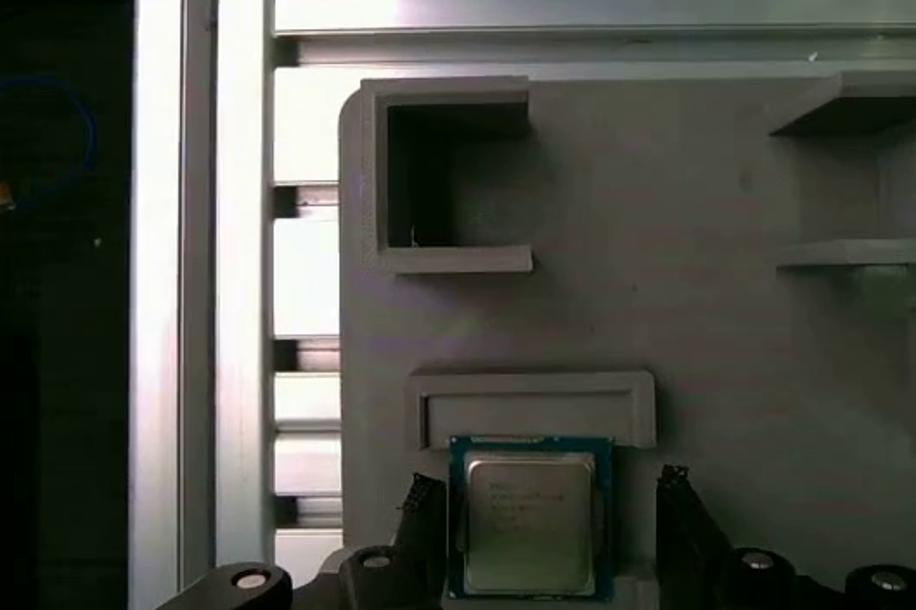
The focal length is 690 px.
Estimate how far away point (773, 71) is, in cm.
18.2
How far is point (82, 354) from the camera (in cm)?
101.7
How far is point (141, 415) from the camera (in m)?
0.176
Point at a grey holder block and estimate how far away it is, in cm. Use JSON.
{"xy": [899, 155], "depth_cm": 16.0}
